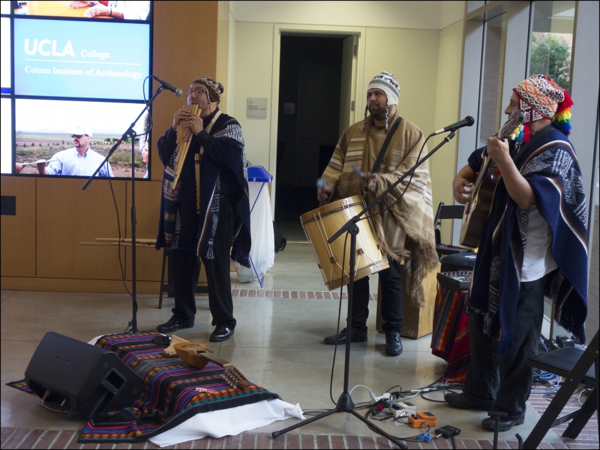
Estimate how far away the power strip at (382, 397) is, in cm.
294.3
